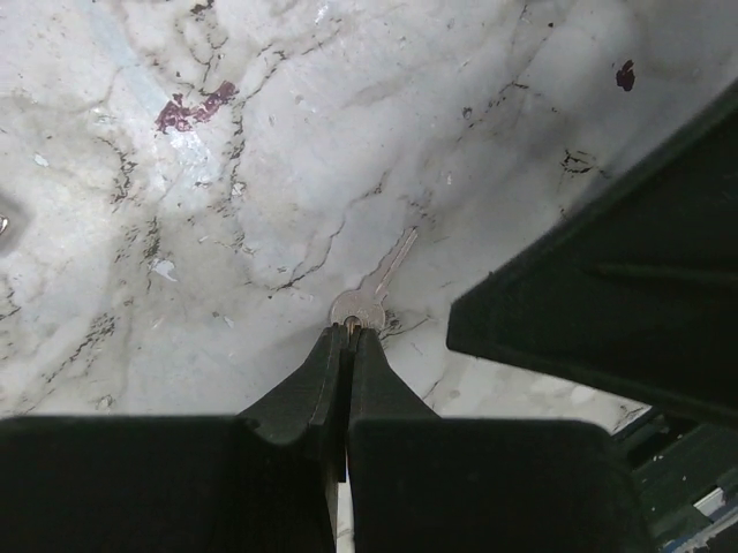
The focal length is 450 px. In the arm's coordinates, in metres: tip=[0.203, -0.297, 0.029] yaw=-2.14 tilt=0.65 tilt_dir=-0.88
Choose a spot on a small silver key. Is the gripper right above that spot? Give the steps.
Small silver key: at (362, 304)
Spot straight below the gripper: (345, 324)
Error right in the image ≈ 0.007 m
Error up in the image ≈ 0.007 m
Image right, in the arm's axes = (cos(yaw), sin(yaw)) = (cos(-2.14), sin(-2.14)) = (-0.539, -0.842)
Image up, in the arm's axes = (-sin(yaw), cos(yaw)) = (0.842, -0.539)
Move = error right × image right + error up × image up = 0.007 × (-0.539, -0.842) + 0.007 × (0.842, -0.539) = (0.002, -0.010) m
New position = tip + move = (0.203, -0.297) + (0.002, -0.010) = (0.205, -0.307) m
Length of the move = √(0.002² + (-0.010)²) = 0.010 m
Lined up (within 0.02 m)? 0.010 < 0.02, so yes
